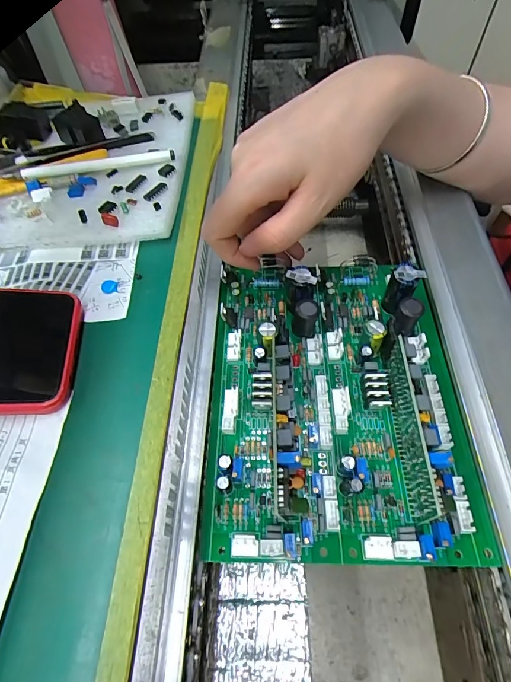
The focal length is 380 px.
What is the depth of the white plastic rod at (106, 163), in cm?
29.4
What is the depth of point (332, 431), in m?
0.188
